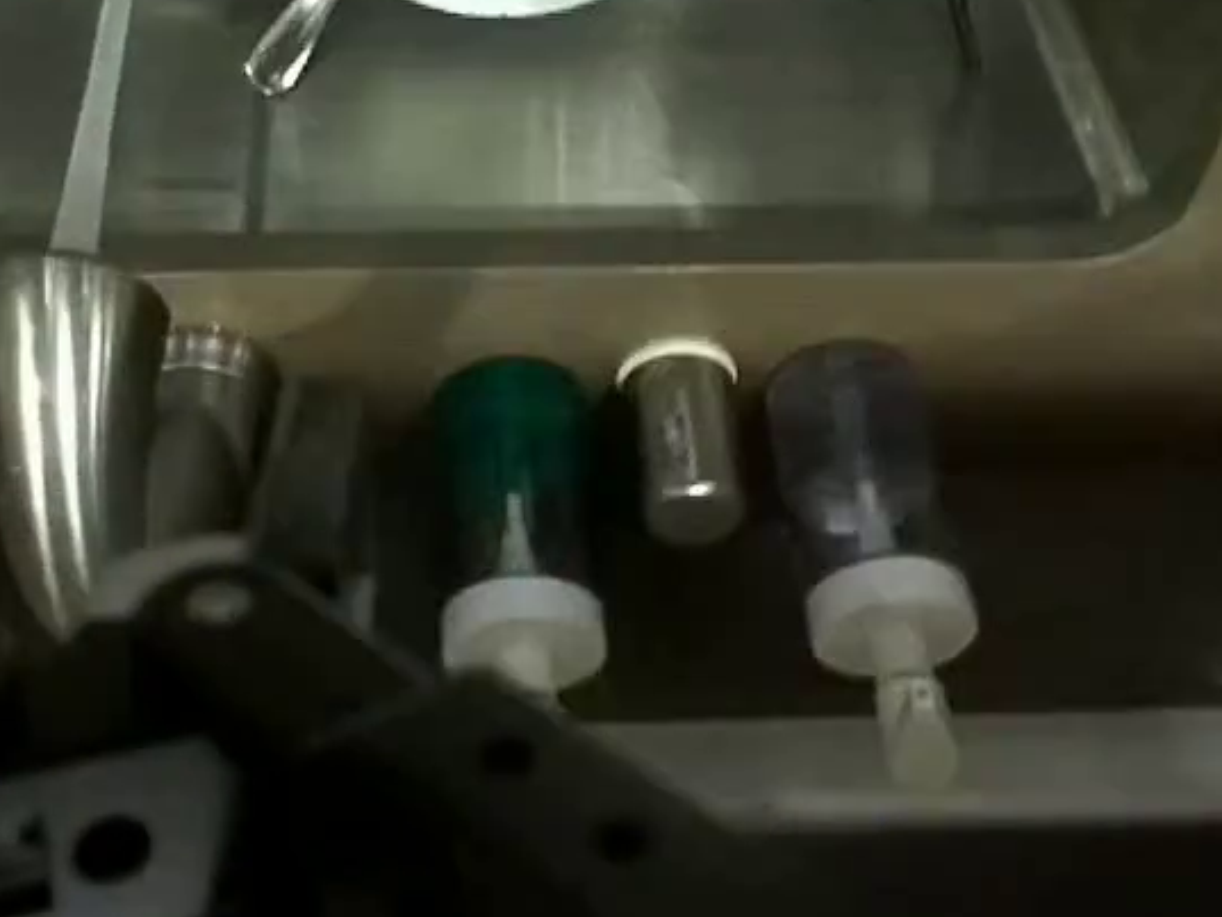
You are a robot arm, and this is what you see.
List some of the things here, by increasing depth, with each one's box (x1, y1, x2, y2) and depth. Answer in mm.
1. small metal canister: [143, 325, 280, 546]; 611 mm
2. small metal canister: [619, 337, 746, 546]; 638 mm

